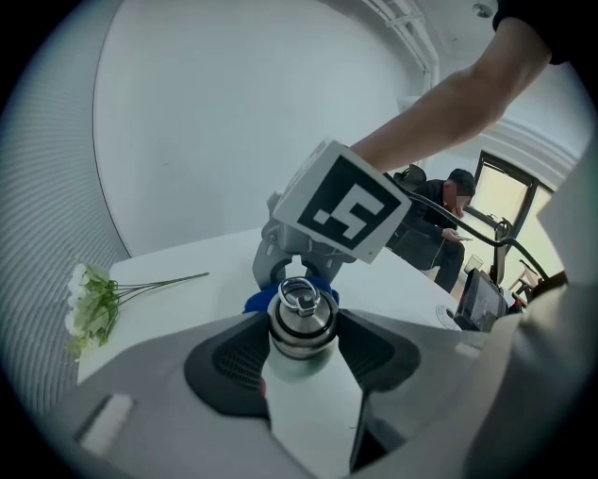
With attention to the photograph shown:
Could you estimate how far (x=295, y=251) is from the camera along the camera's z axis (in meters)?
0.112

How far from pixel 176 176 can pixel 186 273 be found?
77.0cm

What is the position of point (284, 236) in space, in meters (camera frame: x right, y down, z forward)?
(-0.011, -0.003, 0.109)

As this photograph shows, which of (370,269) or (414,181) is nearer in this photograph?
(370,269)

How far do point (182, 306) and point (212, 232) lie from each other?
2.874ft

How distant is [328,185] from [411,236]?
1.142m

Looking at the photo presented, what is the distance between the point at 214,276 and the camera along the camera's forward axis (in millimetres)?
267

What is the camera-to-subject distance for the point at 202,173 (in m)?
0.738

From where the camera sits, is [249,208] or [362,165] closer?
[362,165]

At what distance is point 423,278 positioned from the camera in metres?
0.316

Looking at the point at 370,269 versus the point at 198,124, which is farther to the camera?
the point at 198,124

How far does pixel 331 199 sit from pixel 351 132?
1.467 m

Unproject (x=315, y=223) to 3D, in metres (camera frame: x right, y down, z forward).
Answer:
(0.011, -0.011, 0.098)

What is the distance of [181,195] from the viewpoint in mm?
721

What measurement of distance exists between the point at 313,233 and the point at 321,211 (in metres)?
0.018

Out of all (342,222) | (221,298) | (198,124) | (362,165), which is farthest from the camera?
(198,124)

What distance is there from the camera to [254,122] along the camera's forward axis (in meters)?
0.730

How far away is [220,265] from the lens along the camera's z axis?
0.295 metres

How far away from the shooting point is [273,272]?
16.1 cm

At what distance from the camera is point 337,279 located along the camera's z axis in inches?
11.96

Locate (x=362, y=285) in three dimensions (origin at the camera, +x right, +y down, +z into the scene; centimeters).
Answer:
(14.2, 10.3, 29.4)

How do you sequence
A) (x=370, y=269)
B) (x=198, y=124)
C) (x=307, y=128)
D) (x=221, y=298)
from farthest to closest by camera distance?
(x=307, y=128), (x=198, y=124), (x=370, y=269), (x=221, y=298)

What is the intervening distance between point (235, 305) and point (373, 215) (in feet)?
0.807
